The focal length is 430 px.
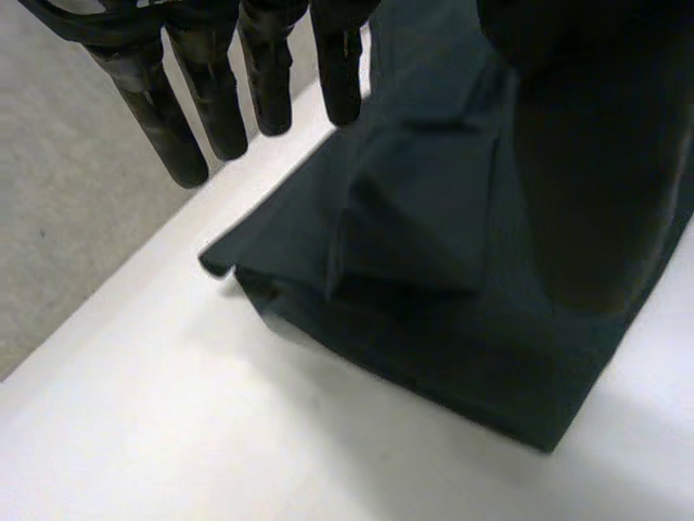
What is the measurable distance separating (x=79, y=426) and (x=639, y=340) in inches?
15.07

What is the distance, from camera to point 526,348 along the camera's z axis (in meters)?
0.17

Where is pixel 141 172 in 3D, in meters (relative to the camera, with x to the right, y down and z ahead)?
(-0.301, -0.134, 0.617)

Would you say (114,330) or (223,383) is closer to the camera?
(223,383)

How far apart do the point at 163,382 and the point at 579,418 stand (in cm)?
27.2

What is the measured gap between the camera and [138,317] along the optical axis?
0.43 m

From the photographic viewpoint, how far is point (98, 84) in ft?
1.86

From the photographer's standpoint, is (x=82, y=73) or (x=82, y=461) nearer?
(x=82, y=461)

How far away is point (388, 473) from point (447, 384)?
0.04m

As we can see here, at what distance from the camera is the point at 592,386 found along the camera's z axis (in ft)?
0.49

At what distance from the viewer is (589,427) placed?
0.14 meters

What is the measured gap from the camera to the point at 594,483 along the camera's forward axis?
0.13m

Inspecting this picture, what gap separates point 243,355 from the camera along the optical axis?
0.28 metres

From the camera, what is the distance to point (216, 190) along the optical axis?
1.984 ft

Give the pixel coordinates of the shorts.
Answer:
(434, 216)

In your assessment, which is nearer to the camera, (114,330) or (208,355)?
(208,355)

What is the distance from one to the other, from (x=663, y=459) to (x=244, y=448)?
0.18 meters

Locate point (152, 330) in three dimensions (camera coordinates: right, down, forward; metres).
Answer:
(-0.178, 0.060, 0.385)
